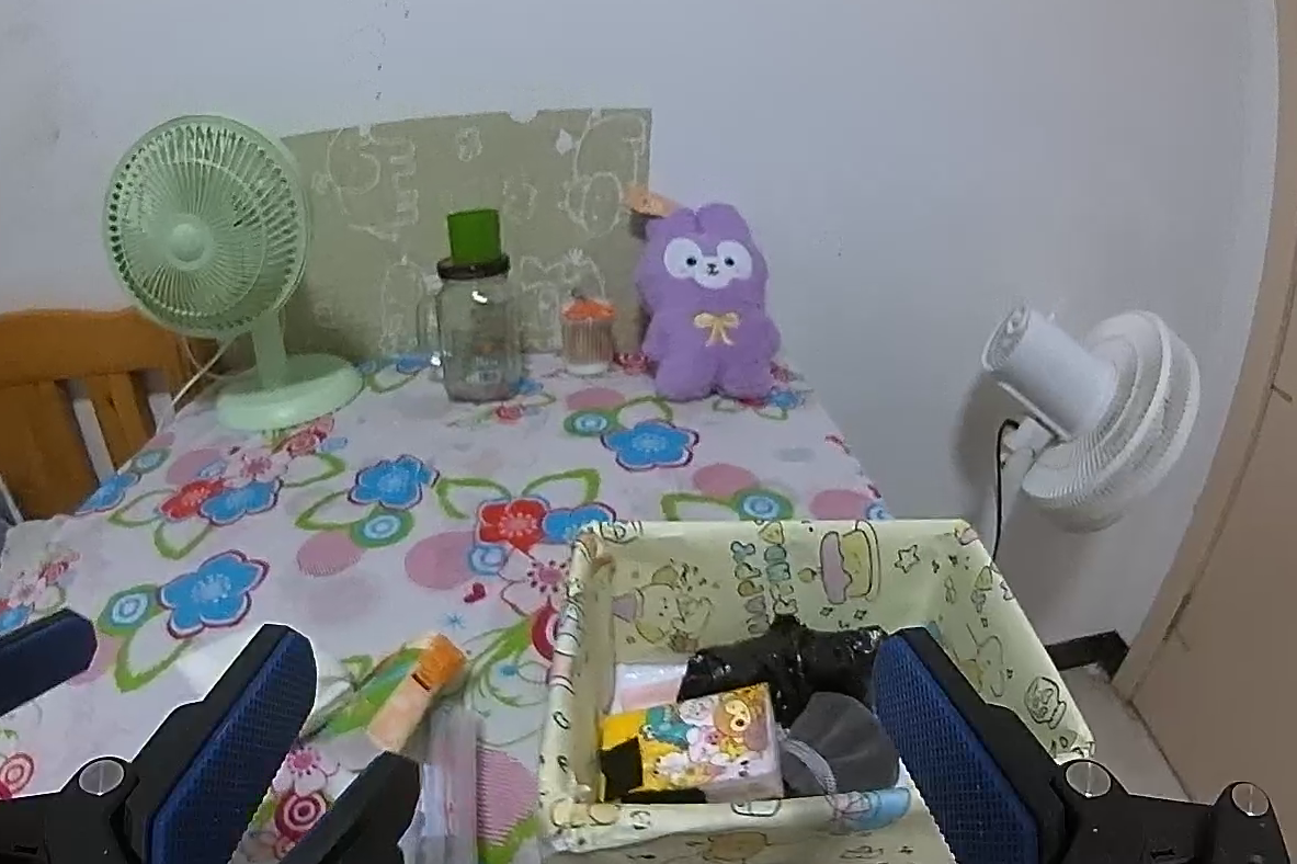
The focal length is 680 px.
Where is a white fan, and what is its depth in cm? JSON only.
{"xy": [1112, 404], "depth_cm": 60.2}
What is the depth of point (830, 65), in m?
0.65
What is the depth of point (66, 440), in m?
0.81
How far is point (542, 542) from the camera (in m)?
0.47
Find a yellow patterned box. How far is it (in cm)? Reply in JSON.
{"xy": [661, 587], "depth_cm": 31.8}
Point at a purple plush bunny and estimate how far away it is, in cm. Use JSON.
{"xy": [704, 274], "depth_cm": 65.8}
